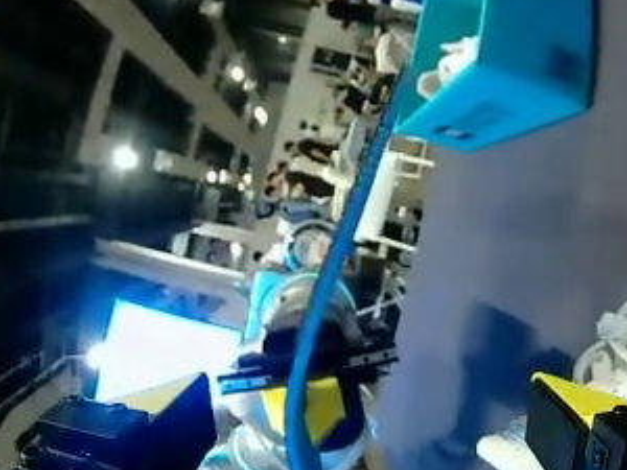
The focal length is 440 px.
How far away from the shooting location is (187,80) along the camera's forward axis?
7466 mm

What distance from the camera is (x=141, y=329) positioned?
1941 millimetres

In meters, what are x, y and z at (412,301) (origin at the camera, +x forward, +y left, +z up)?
(0.915, -0.210, -0.144)

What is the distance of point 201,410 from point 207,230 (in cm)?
722.2

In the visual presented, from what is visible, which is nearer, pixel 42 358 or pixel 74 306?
pixel 42 358

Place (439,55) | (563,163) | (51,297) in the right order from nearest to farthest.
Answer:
(563,163)
(439,55)
(51,297)

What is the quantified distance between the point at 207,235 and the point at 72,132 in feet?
9.066

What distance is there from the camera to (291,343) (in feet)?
1.092

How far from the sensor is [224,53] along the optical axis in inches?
296.25

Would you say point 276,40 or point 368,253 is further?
point 276,40

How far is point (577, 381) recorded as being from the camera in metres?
0.201

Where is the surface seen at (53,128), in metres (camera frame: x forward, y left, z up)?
(5.097, 3.572, 1.381)

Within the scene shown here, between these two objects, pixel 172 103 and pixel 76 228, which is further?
pixel 172 103

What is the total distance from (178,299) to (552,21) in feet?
22.035

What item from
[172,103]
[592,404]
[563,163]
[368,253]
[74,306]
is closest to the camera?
[592,404]

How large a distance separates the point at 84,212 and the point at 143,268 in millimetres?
1290

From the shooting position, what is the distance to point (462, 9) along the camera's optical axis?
0.718m

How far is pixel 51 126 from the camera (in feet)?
16.572

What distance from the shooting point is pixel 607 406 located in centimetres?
7.4

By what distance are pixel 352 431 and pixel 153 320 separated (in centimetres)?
183.8

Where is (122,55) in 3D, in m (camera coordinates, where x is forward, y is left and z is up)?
(5.895, 3.004, 2.681)

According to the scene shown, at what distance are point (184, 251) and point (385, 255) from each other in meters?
4.991

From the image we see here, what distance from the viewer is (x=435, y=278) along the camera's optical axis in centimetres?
80.1
